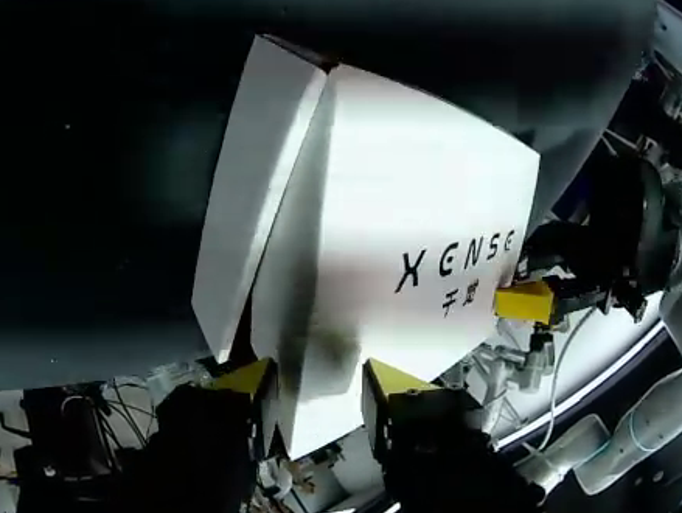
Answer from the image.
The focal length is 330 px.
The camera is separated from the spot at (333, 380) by 13 cm.
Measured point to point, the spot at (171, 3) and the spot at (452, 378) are 202 cm apart.
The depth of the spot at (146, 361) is 19 cm.
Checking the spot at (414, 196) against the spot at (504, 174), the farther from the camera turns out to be the spot at (504, 174).
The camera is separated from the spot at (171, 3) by 6 cm.
